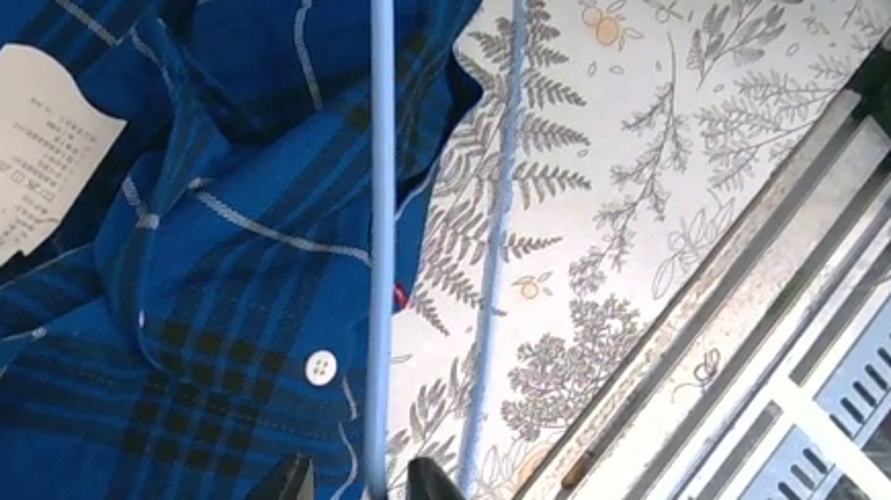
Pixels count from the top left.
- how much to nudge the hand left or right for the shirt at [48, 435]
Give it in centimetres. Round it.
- 10 cm to the left
